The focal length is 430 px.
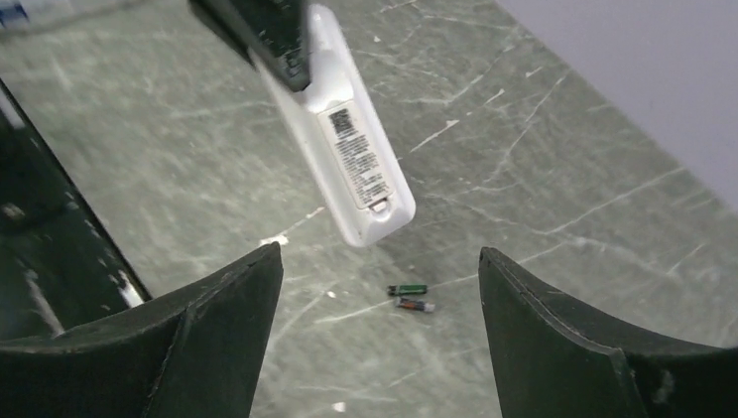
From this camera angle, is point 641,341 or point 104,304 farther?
point 104,304

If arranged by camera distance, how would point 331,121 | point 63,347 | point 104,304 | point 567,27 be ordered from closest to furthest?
point 63,347
point 331,121
point 104,304
point 567,27

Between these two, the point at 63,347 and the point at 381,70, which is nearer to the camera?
the point at 63,347

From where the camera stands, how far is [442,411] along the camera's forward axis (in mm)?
415

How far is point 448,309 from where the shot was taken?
0.466 metres

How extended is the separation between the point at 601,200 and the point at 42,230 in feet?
2.158

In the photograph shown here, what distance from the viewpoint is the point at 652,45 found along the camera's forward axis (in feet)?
1.989

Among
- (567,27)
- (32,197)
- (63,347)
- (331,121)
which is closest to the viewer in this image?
(63,347)

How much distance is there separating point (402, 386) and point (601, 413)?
1.271 ft

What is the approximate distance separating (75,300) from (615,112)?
0.765m

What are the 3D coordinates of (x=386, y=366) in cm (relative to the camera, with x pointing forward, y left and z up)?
(42.5, -1.8, -15.5)

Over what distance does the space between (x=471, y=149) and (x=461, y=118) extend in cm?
5.3

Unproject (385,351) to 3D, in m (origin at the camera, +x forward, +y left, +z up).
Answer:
(0.432, -0.017, -0.142)

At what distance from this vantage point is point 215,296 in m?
0.098

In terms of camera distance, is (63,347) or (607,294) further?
(607,294)

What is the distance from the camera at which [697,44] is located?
0.563 m

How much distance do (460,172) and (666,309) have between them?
0.313 metres

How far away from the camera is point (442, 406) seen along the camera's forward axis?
417mm

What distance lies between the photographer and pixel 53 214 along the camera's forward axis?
1.410ft

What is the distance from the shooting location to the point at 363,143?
234 millimetres

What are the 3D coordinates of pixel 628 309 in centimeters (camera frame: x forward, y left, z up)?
(51.1, -32.0, -12.3)

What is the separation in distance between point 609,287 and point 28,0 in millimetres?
767

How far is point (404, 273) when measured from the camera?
475mm
